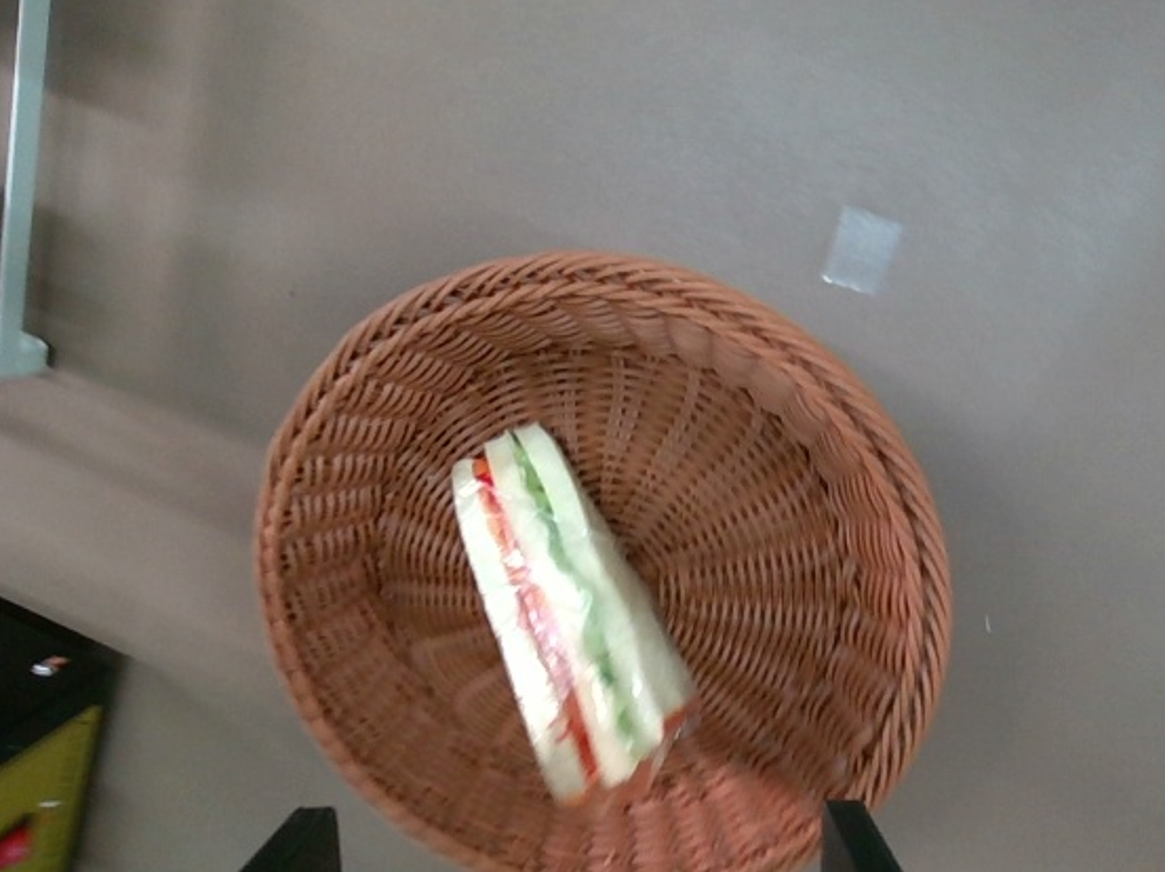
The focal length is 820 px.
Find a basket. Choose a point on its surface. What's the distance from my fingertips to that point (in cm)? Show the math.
Where the fingertips would meet: at (575, 777), depth ≈ 16.3 cm
Basket: at (753, 481), depth ≈ 35.7 cm
Ahead = object depth - fingertip depth = 35.7 - 16.3 = 19.4 cm
Right of the fingertips ≈ 6.3 cm
Down from the fingertips ≈ -6.7 cm
Straight-line distance = sqrt(ahead^2 + right^2 + down^2) = sqrt(19.4^2 + 6.3^2 + (-6.7)^2) = 21.5 cm
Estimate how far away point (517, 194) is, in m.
0.35
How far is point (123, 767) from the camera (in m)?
0.48
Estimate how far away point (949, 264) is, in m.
0.33
